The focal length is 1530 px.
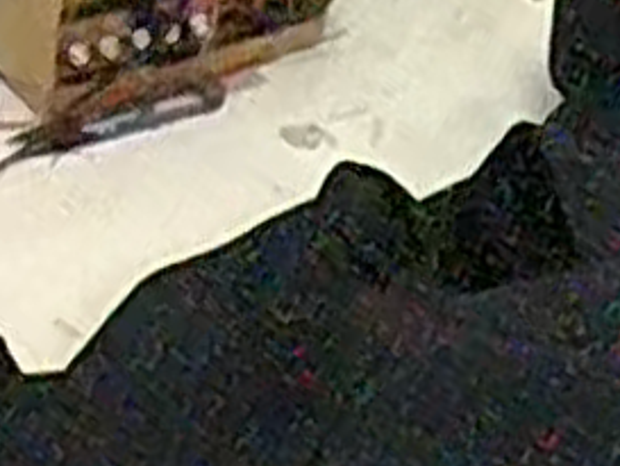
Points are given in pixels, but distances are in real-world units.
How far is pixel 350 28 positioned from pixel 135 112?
155mm

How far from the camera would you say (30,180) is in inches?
27.51

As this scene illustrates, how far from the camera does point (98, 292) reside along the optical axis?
2.120ft

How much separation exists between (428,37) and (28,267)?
0.306 m

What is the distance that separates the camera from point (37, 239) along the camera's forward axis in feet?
2.184

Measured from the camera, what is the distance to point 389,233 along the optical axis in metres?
0.626

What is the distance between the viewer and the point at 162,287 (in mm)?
613

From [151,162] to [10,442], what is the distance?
0.222m

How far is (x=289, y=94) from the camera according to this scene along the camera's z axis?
791 millimetres

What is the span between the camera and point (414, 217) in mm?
636

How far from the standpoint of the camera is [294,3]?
81.5 cm

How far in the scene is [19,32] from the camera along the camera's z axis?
2.555 feet

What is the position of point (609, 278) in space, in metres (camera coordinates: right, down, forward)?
(0.110, 0.017, 0.574)

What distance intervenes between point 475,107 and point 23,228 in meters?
0.270

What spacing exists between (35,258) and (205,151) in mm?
113

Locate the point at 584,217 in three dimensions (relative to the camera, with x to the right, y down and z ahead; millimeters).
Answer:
(109, -7, 616)

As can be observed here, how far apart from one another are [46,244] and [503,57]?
0.318 metres

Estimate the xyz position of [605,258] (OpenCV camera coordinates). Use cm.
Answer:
(11.1, 0.9, 58.9)
